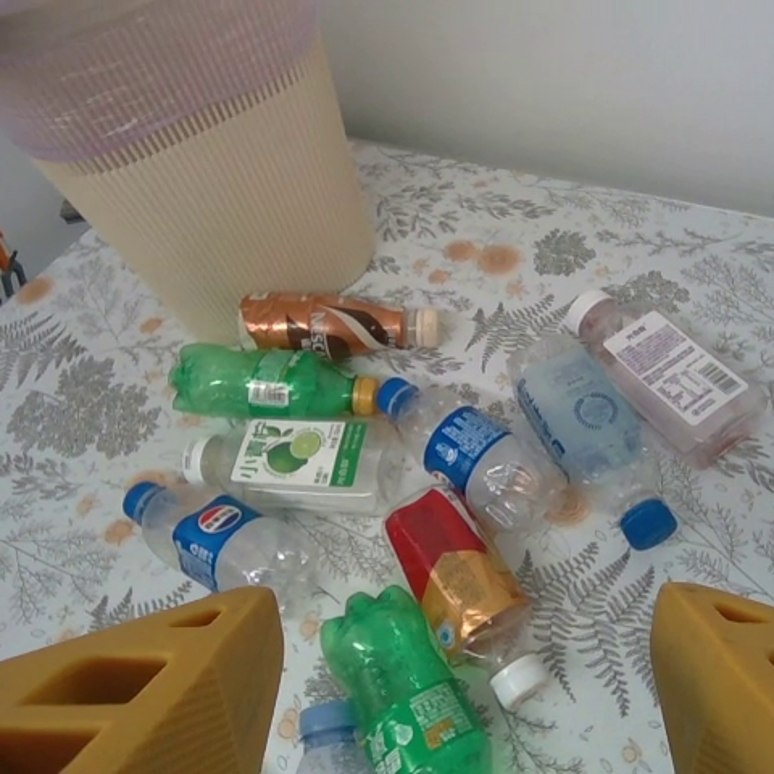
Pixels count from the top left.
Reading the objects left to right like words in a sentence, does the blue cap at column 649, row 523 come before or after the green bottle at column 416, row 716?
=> After
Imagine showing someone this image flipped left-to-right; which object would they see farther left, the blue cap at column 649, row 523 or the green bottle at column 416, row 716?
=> The blue cap
